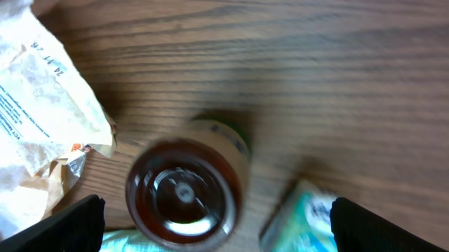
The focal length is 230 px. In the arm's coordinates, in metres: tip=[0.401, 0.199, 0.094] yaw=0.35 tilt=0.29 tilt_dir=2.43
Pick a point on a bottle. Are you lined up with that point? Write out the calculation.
Bottle: pixel (187, 180)
Spot straight below the gripper: (226, 192)
Offset right in the image: about -0.019 m
Offset up in the image: about 0.005 m
Image right, in the arm's axes = (cos(yaw), sin(yaw)) = (cos(0.35), sin(0.35)) = (0.939, 0.343)
Image up, in the arm's axes = (-sin(yaw), cos(yaw)) = (-0.343, 0.939)
Move = offset right * image right + offset up * image up = -0.019 * (0.939, 0.343) + 0.005 * (-0.343, 0.939) = (-0.020, -0.002) m
Target = tip + move = (0.401, 0.199) + (-0.020, -0.002) = (0.381, 0.197) m
Length of the move = sqrt((-0.020)^2 + (-0.002)^2) = 0.02010 m
Lined up (within 0.02 m)? 0.02010 >= 0.02, so no
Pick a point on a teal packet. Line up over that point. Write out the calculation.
Teal packet: pixel (298, 232)
Spot straight below the gripper: (226, 192)
Offset right in the image: about 0.046 m
Offset up in the image: about -0.054 m
Image right, in the arm's axes = (cos(yaw), sin(yaw)) = (cos(0.35), sin(0.35)) = (0.939, 0.343)
Image up, in the arm's axes = (-sin(yaw), cos(yaw)) = (-0.343, 0.939)
Move = offset right * image right + offset up * image up = 0.046 * (0.939, 0.343) + (-0.054) * (-0.343, 0.939) = (0.062, -0.035) m
Target = tip + move = (0.401, 0.199) + (0.062, -0.035) = (0.463, 0.164) m
Length of the move = sqrt(0.062^2 + (-0.035)^2) = 0.071 m
Lined up before the move (within 0.02 m)? 0.071 >= 0.02, so no
